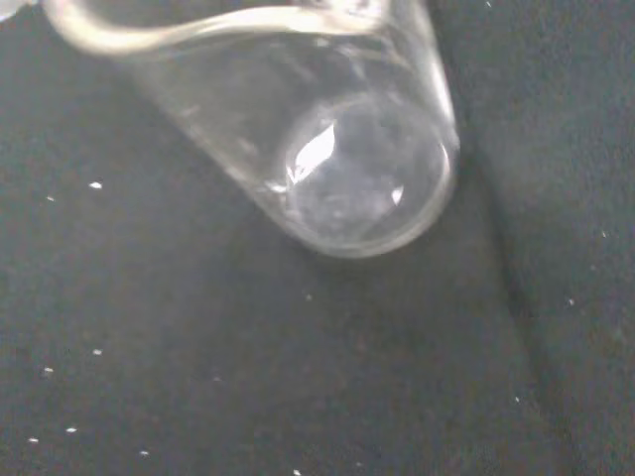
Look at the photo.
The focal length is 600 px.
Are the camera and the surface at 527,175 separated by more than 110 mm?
Yes
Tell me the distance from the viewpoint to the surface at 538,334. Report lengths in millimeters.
168 mm
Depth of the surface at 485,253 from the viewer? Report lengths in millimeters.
183 mm
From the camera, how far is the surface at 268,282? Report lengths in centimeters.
19.1 cm
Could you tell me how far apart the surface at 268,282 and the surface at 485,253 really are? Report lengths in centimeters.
6.7 cm
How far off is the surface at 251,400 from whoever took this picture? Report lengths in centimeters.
17.3 cm
